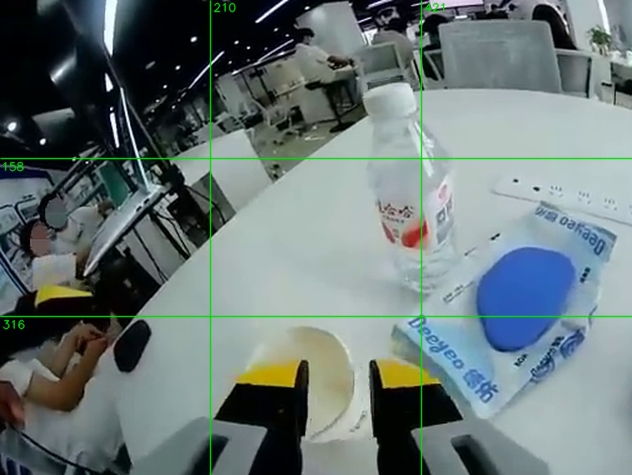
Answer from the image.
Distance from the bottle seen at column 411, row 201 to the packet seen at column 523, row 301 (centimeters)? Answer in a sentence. The actual distance between the packet seen at column 523, row 301 and the bottle seen at column 411, row 201 is close to 13.0 centimetres.
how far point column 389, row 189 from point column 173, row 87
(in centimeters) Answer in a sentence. The estimated distance from point column 173, row 87 to point column 389, row 189 is 605.9 centimetres.
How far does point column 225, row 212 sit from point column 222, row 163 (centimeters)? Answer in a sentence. The vector from point column 222, row 163 to point column 225, row 212 has a length of 37.8 centimetres.
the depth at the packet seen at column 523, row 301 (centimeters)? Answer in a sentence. The packet seen at column 523, row 301 lies at roughly 16.2 centimetres from the camera.
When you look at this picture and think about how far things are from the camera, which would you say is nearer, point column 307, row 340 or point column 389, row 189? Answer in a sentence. In this photo, of point column 307, row 340 and point column 389, row 189, the one closer to the camera is point column 307, row 340.
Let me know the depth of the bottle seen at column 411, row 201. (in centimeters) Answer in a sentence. The bottle seen at column 411, row 201 appears at a camera distance of 17.2 centimetres.
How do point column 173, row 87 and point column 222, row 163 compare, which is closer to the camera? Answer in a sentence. Of point column 173, row 87 and point column 222, row 163, the shallower in depth is point column 222, row 163.
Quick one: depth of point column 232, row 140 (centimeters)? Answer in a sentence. The estimated depth of point column 232, row 140 from the camera is 187.5 centimetres.
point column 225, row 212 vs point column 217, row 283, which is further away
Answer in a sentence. Of point column 225, row 212 and point column 217, row 283, the more remote from the camera is point column 225, row 212.
